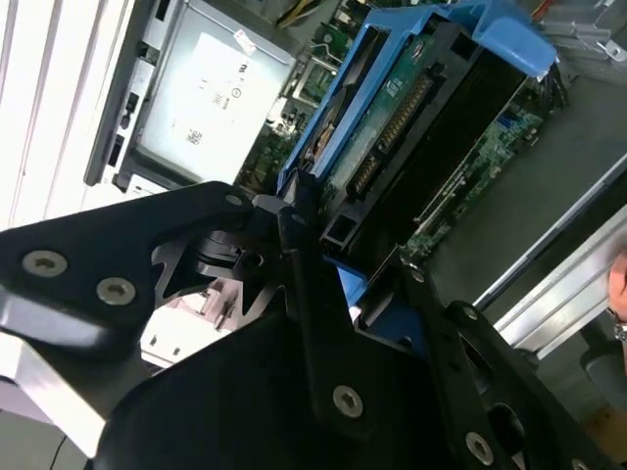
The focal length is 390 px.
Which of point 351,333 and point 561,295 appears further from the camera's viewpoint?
point 561,295

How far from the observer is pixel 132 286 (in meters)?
0.070

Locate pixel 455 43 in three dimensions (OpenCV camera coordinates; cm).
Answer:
(3.7, -4.9, 9.9)

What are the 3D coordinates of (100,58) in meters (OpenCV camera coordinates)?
(-0.227, -0.188, 0.413)

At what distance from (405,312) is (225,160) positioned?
224 mm

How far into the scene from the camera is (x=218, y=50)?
0.258 meters

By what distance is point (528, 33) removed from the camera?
0.297 feet

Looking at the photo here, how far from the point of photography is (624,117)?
1.016 feet

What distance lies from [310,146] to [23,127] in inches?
17.37

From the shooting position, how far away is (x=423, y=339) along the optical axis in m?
0.092

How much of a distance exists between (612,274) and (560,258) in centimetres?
26.5

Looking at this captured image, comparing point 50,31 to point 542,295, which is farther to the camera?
point 542,295

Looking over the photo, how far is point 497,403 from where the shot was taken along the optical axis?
9.4 cm

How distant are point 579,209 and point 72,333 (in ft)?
1.102

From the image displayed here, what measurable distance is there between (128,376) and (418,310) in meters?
0.070

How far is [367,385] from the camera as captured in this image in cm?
6.9

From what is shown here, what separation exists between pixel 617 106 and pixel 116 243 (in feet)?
1.308

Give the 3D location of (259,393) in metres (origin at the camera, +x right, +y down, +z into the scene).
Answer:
(-0.009, 0.027, 0.065)

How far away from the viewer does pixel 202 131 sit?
11.25 inches

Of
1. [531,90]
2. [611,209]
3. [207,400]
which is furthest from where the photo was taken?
[531,90]

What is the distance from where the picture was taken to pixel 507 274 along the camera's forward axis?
325 mm

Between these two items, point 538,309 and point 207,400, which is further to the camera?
point 538,309

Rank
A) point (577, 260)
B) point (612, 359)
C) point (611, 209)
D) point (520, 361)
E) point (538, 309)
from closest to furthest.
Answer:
point (520, 361) < point (611, 209) < point (577, 260) < point (538, 309) < point (612, 359)
